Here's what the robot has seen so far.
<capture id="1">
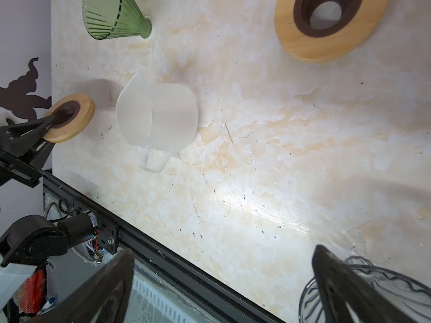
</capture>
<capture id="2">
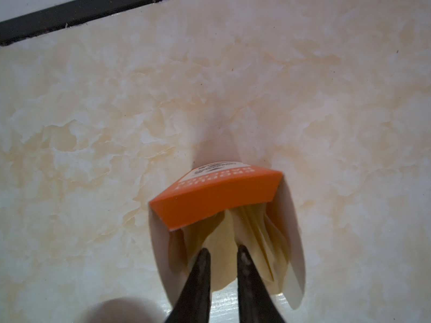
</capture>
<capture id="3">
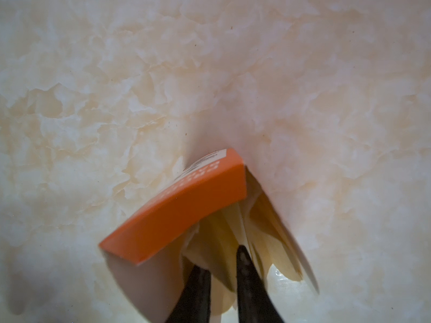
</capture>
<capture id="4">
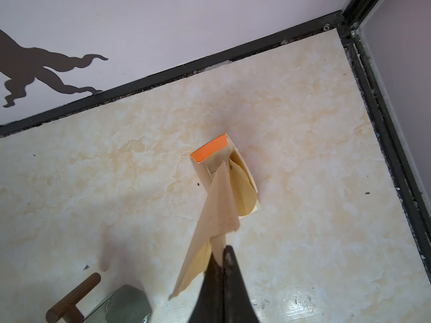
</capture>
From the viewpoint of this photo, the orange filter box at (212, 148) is 23.0 centimeters away.
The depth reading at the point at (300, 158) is 31.7 centimeters.
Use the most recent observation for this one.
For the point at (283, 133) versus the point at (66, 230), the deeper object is the point at (66, 230).
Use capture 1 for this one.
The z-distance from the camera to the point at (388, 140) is 17.7 centimeters.
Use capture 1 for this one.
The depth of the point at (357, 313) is 6.6 centimeters.
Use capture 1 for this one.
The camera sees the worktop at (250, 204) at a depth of 26.3 centimeters.
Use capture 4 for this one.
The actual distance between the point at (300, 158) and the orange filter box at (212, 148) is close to 17.8 centimeters.
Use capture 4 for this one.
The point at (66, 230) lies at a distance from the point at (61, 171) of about 11.2 centimeters.
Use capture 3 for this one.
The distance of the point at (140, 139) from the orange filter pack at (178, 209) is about 13.4 centimeters.
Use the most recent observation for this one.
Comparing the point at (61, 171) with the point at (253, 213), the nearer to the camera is the point at (253, 213).
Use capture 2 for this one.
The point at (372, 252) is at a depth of 17.9 centimeters.
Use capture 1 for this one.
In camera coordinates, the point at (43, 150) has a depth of 32.3 centimeters.
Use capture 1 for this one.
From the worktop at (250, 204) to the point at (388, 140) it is 17.1 centimeters.
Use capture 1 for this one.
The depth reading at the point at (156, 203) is 36.4 centimeters.
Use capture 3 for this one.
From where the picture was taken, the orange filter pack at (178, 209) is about 6.1 centimeters away.
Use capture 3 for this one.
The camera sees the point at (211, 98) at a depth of 16.2 centimeters.
